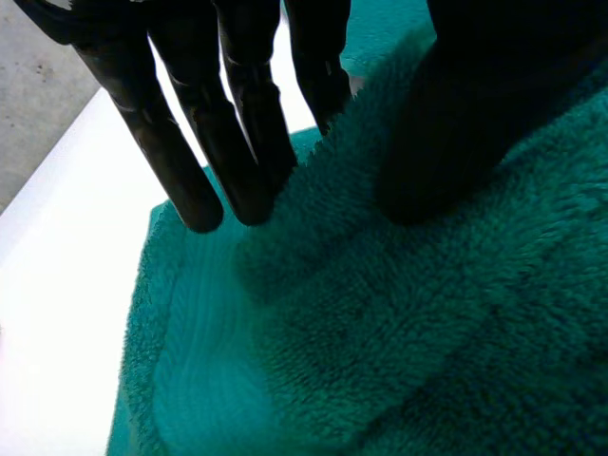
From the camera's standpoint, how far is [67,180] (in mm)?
412

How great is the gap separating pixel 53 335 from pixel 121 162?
171 millimetres

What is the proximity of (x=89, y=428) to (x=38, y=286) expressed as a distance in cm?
17.0

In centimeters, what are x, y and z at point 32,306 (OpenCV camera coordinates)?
(-20.2, 5.6, 27.4)

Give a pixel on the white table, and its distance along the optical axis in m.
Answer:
(47, 332), 0.239 m

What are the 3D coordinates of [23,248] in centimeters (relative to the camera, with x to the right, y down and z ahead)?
(-28.0, 1.7, 36.8)

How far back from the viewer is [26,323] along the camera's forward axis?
0.264 meters

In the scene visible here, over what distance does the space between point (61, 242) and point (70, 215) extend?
0.036 m

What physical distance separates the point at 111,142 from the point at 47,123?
0.863ft

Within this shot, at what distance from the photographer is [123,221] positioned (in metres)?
0.271

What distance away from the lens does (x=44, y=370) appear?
0.216 m

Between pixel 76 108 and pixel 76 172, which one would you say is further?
pixel 76 108

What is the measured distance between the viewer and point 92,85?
62.6 centimetres

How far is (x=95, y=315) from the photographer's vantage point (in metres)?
0.221

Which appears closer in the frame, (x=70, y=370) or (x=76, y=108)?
(x=70, y=370)

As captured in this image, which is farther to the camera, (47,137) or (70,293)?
(47,137)

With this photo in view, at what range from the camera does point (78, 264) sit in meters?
0.271

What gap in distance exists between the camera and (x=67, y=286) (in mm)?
261
